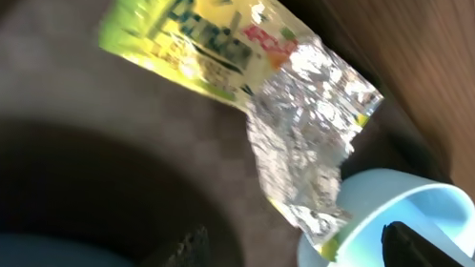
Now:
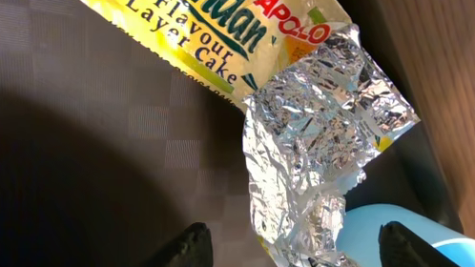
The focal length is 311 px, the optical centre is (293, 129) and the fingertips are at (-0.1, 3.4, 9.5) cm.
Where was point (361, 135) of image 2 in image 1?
[343, 116]
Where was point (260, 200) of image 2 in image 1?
[267, 174]
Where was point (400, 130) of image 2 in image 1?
[372, 107]
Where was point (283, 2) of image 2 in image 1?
[261, 28]
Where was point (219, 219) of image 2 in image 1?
[243, 198]
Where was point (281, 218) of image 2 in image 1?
[286, 186]
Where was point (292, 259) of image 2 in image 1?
[298, 214]
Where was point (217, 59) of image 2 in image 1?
[221, 79]
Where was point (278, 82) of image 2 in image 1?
[268, 87]
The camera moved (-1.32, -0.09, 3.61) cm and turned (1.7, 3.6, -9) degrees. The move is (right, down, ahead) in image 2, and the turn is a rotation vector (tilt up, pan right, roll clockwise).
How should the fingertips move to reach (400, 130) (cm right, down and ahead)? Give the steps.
Same point in image 1: (372, 107)
Lens distortion: small
Corrected for the turn = (372, 107) rotated by (-1.7, -3.6, 9) degrees = (353, 127)
Disparity in x = 353 − 400 = -47 px
Pixels from centre = 353 − 293 = 60 px
Depth = (focal length × move right − pixels from centre × move ahead) ÷ disparity = (311 × (-1.32) − 60 × 3.61) ÷ (-47) = (-410.52 − 216.6) ÷ (-47) = -627.12 ÷ (-47) = 13.3 cm
Right of the camera = (x − centre x) × depth ÷ focal length = (400 − 293) × 13.3 ÷ 311 = 4.6 cm
Down from the camera = (y − centre y) × depth ÷ focal length = (130 − 129) × 13.3 ÷ 311 = 0.0 cm
Offset = (right, down, depth) − fingertips = (4.6, 0.0, 13.3) − (-0.1, 3.4, 9.5) = (4.7, -3.4, 3.8) cm
Between the fingers? no
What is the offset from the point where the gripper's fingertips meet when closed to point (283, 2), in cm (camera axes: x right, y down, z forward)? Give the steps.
Same point in image 1: (261, 28)
Lens distortion: small
Corrected for the turn = (261, 28) rotated by (-1.7, -3.6, 9) degrees = (257, 32)
Disparity in y = 32 − 2 = 30 px
Pixels from centre = 32 − 129 = -97 px
Depth = (focal length × move down − pixels from centre × move ahead) ÷ disparity = (311 × (-0.09) − (-97) × 3.61) ÷ 30 = (-27.99 − (-350.17)) ÷ 30 = 322.18 ÷ 30 = 10.7 cm
Right of the camera = (x − centre x) × depth ÷ focal length = (283 − 293) × 10.7 ÷ 311 = -0.3 cm
Down from the camera = (y − centre y) × depth ÷ focal length = (2 − 129) × 10.7 ÷ 311 = -4.4 cm
Offset = (right, down, depth) − fingertips = (-0.3, -4.4, 10.7) − (-0.1, 3.4, 9.5) = (-0.2, -7.8, 1.2) cm
Between the fingers? no
